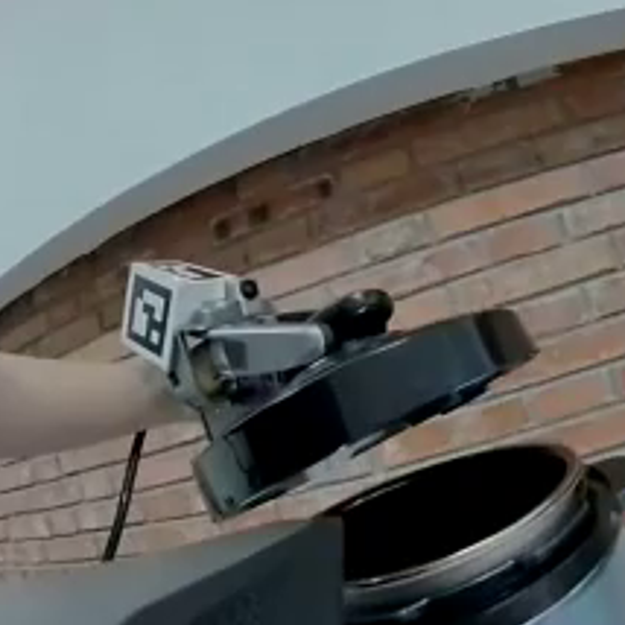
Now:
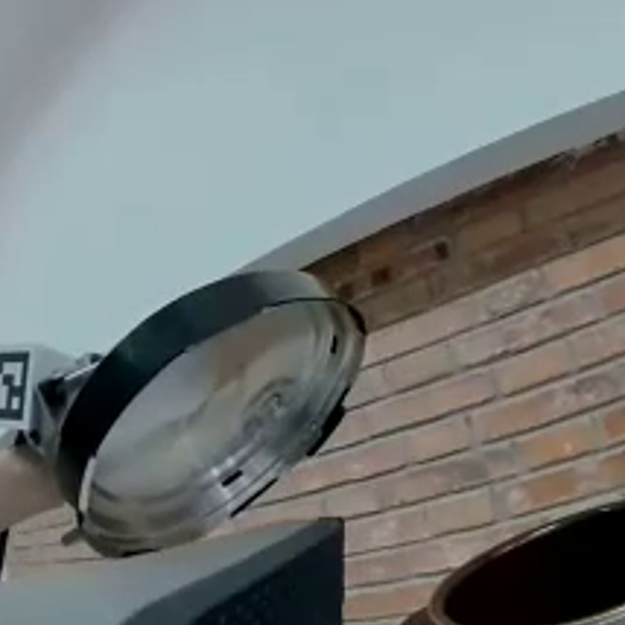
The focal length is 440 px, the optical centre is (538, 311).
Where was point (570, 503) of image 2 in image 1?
[444, 455]
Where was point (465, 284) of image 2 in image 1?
[347, 225]
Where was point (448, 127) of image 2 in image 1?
[336, 53]
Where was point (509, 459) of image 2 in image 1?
hidden
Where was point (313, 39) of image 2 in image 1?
out of view
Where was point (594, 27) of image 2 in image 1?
out of view
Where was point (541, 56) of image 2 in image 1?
out of view
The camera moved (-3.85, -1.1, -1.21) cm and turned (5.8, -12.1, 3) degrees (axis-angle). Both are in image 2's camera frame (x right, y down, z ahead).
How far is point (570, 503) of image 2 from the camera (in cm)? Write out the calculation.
Match in image 1: (444, 455)
Lens distortion: too large to triangulate
Depth by eye ~ 60.6 cm
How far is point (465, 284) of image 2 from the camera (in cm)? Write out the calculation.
Match in image 1: (347, 225)
Lens distortion: too large to triangulate
Depth by eye ~ 69.8 cm
